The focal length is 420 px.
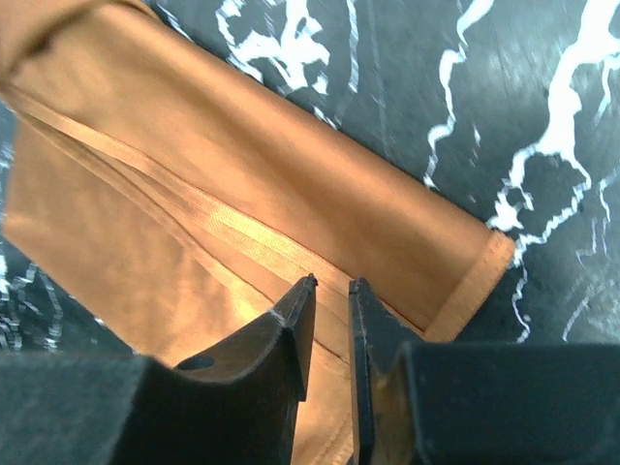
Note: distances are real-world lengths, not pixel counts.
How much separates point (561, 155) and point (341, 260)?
0.09 m

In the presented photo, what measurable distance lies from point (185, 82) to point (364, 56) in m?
0.07

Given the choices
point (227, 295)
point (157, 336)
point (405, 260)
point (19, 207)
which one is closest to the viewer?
point (405, 260)

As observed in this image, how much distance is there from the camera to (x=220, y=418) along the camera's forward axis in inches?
2.08

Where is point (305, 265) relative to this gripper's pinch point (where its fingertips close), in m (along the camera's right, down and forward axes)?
(-0.008, -0.005, 0.026)

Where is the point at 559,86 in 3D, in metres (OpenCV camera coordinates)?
(0.076, -0.045, 0.122)

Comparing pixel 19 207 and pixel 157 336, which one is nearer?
pixel 157 336

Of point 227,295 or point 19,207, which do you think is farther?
point 19,207

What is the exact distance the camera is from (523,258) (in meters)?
0.14

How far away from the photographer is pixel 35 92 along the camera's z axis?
21.3 centimetres

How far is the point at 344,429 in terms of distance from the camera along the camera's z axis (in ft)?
0.61

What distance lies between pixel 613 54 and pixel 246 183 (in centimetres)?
13.6

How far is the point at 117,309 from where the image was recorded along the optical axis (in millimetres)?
245

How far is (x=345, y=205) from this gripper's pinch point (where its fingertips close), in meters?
0.03

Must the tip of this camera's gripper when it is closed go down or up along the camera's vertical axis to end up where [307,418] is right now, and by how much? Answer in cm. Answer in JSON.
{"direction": "down", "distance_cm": 6.8}

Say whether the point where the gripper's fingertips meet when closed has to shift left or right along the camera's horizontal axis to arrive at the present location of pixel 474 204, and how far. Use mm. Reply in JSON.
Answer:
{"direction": "right", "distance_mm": 51}

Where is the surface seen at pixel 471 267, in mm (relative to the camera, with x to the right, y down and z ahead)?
(55, 12, 139)

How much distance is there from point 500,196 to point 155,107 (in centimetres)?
14.8

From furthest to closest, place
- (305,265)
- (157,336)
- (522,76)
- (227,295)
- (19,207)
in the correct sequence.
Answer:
(19,207)
(157,336)
(227,295)
(305,265)
(522,76)

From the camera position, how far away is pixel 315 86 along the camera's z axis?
16.2 centimetres

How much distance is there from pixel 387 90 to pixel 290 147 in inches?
1.64

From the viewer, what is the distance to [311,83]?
16.2cm

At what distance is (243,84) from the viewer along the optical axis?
16.7 cm

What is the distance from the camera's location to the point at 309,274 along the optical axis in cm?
17.0

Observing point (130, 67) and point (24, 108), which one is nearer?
point (130, 67)

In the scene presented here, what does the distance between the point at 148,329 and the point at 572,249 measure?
0.21 meters

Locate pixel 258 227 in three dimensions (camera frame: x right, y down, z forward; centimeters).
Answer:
(-2.2, -0.2, 18.3)
